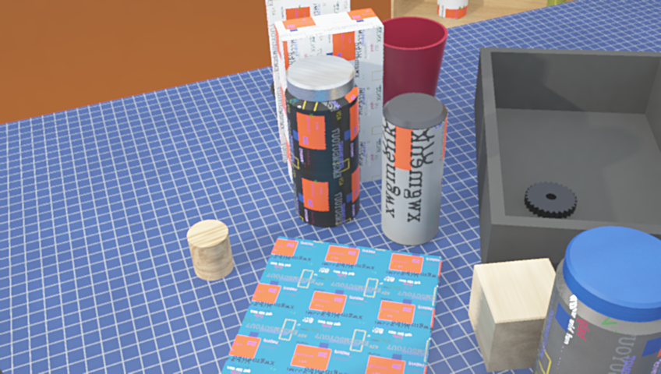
Prompt: The gear at (550, 200) or the cube at (510, 311): which one is farther away from the camera?
[A] the cube
[B] the gear
Response: B

Prompt: Which of these two is further from the camera: the cup at (411, 61), the cylinder at (210, 249)?
[A] the cylinder
[B] the cup
Response: B

Prompt: What is the distance between the camera and point (570, 179)?
[A] 24.1 centimeters
[B] 40.7 centimeters
[C] 68.8 centimeters
[D] 14.2 centimeters
Response: C

Prompt: Which sits further from the lens, point (297, 19) or point (459, 100)?
[A] point (297, 19)
[B] point (459, 100)
Response: B

Prompt: Camera distance of point (563, 275)?
[A] 39.9 centimeters
[B] 18.0 centimeters
[C] 26.8 centimeters
[D] 59.4 centimeters
Response: A

Prompt: Work out which of point (337, 209) and point (528, 293) is closer to the camera.
[A] point (337, 209)
[B] point (528, 293)
Response: B

Prompt: What is the true 3D distance from the cup at (411, 61) to the gear at (550, 200)?
[A] 20.3 centimeters
[B] 35.2 centimeters
Response: A

Prompt: Depth estimate for point (415, 40), please.
[A] 78.5 centimeters
[B] 159.0 centimeters
Response: A

